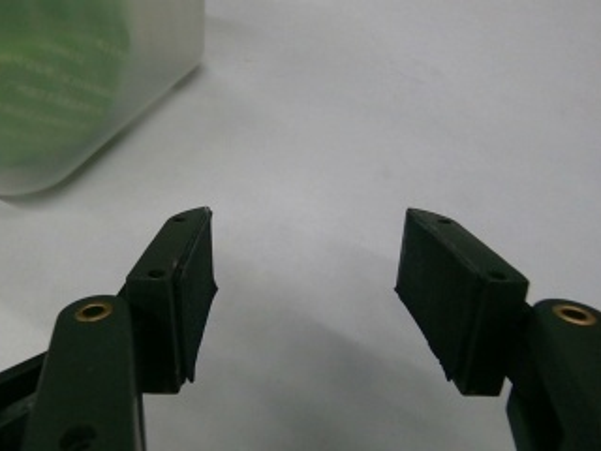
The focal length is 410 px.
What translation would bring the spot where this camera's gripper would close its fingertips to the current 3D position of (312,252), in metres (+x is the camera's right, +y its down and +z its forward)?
(0.003, 0.003, 0.030)

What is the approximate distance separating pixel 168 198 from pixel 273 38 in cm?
13.7

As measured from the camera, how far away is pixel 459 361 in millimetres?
79

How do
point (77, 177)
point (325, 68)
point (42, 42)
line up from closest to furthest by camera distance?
point (42, 42)
point (77, 177)
point (325, 68)

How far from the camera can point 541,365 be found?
65 mm

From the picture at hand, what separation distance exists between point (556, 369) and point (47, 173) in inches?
6.10

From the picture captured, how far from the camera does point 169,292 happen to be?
66 millimetres

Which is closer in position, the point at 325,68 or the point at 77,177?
the point at 77,177

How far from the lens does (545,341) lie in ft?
0.214

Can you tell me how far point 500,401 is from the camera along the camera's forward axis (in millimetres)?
114

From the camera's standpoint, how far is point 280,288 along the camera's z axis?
0.435ft

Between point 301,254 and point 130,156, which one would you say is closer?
point 301,254

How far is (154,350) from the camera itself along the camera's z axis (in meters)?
0.069

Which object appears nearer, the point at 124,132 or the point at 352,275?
the point at 352,275

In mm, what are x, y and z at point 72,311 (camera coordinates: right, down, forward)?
(-37, 14, 64)

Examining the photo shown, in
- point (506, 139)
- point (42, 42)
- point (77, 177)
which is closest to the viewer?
point (42, 42)

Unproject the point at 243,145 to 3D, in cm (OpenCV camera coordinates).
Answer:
(-2.5, -3.5, 17.7)

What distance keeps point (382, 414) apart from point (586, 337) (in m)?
0.061

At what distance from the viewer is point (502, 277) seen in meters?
0.073

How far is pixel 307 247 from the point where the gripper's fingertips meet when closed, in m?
0.032

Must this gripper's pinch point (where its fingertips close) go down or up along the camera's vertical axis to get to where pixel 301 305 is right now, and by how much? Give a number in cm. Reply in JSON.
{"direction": "down", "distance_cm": 1.9}

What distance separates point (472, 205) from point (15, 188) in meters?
0.170

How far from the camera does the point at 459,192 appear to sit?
168mm

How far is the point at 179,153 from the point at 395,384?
12.1 cm

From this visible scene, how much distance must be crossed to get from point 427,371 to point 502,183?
0.093m

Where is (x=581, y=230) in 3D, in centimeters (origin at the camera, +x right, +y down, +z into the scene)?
(10.5, 0.2, 16.0)

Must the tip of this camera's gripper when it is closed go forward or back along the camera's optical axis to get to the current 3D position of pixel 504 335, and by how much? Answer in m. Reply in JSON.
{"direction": "back", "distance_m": 0.038}
